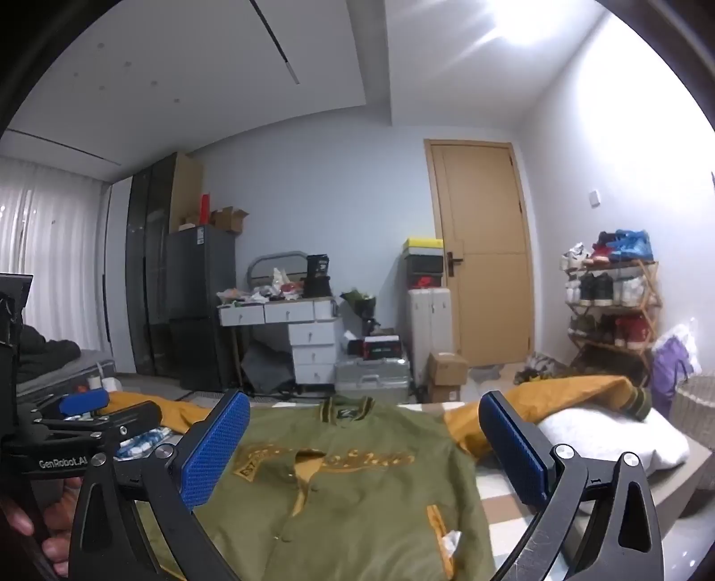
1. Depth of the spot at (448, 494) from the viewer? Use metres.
0.33
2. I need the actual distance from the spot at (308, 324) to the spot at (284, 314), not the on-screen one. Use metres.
0.18
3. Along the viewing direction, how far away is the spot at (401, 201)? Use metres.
2.08
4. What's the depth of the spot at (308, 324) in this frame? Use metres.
1.81
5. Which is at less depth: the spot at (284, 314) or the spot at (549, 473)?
spot at (549, 473)
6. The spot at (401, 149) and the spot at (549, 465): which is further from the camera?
spot at (401, 149)
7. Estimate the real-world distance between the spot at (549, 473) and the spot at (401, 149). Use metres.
2.42
